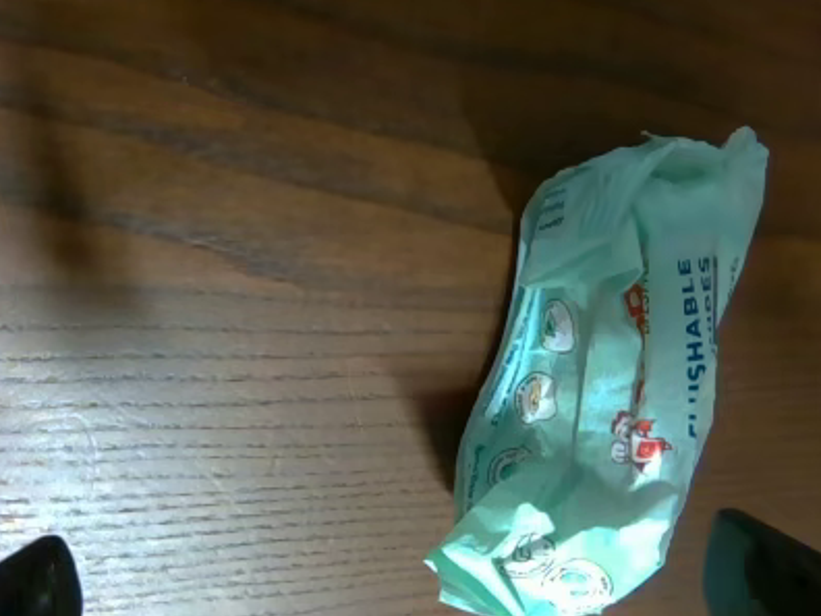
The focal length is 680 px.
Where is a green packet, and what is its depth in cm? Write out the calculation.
Pixel: (589, 426)
Opposite edges: (503, 341), (712, 400)
Size in pixels = √((712 − 503)² + (400 − 341)²) = 217 px
Real size ≈ 4.6 cm
Depth = focal length × real size ÷ size in pixels = 680 × 4.6 ÷ 217 = 14.4 cm
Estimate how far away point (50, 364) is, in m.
0.136
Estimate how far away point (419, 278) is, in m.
0.154
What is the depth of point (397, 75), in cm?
13.9
